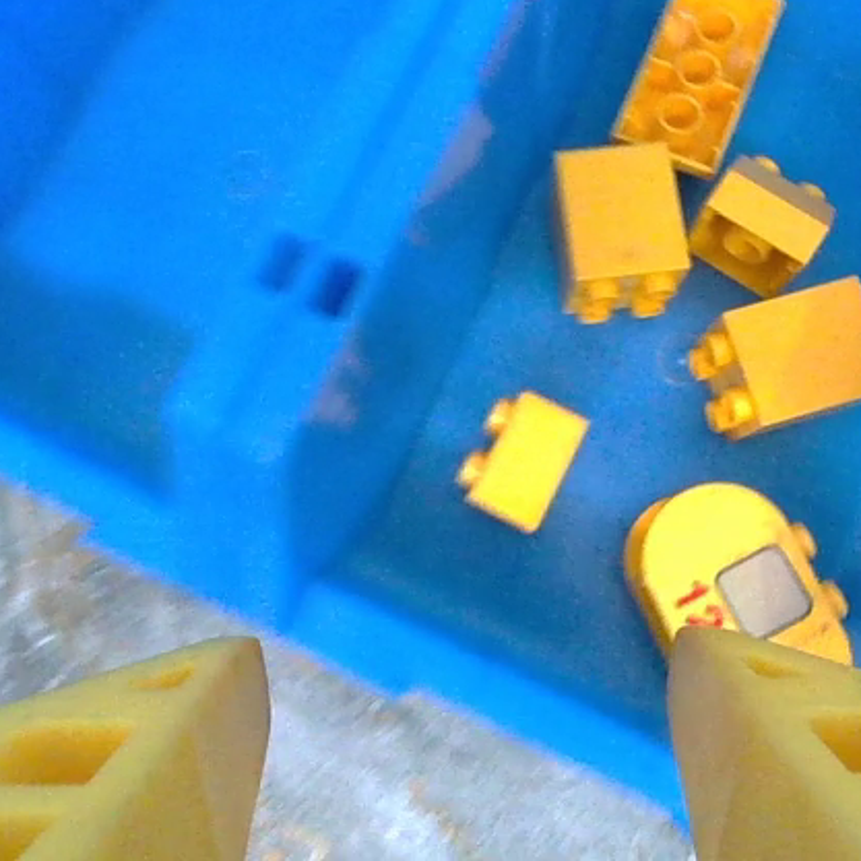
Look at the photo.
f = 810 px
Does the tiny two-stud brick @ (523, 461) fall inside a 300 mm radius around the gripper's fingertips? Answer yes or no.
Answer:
yes
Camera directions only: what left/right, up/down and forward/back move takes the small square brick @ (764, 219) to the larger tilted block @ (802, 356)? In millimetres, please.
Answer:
right: 6 mm; down: 37 mm; back: 9 mm
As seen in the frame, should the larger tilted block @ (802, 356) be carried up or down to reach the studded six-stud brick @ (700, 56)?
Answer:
up
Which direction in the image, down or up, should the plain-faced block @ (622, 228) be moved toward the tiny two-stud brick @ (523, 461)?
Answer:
down
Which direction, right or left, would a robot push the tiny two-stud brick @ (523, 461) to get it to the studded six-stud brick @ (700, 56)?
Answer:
right
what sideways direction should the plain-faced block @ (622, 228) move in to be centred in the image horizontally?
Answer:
left
